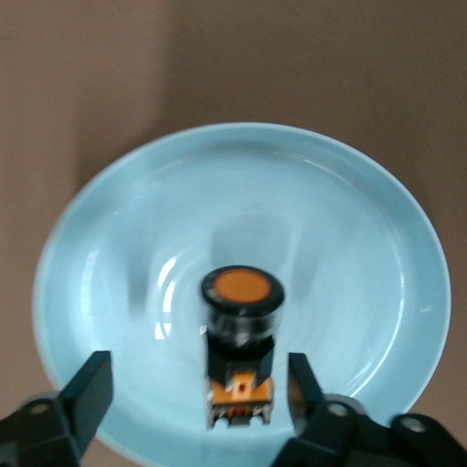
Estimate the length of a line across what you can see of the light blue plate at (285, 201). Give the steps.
Physical size ≈ 18.2 cm
Edge pixels: (44, 361), (431, 225)
Apparent size = sqrt((431 - 44)^2 + (361 - 225)^2) = 410 px
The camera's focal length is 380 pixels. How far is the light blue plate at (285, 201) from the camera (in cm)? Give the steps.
Depth = focal length * physical size / apparent size = 380 * 18.2 / 410 = 16.9 cm
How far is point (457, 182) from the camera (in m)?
0.169
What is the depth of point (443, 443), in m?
0.095
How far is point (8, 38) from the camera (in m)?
0.149
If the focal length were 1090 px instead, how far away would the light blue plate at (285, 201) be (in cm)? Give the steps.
Depth = focal length * physical size / apparent size = 1090 * 18.2 / 410 = 48.4 cm
